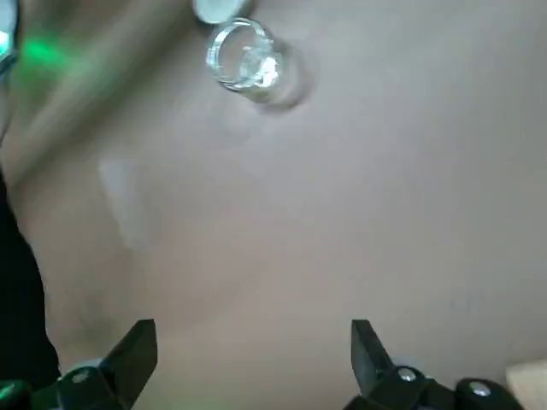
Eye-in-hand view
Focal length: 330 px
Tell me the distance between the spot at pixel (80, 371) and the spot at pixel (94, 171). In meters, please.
0.599 meters
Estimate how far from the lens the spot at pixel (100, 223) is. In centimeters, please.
61.4 centimeters
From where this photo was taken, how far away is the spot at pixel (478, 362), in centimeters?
33.6 centimeters
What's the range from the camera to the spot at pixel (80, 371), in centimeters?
9.8 centimeters
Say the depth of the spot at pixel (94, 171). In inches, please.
24.2 inches
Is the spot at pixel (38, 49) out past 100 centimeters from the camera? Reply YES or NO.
NO
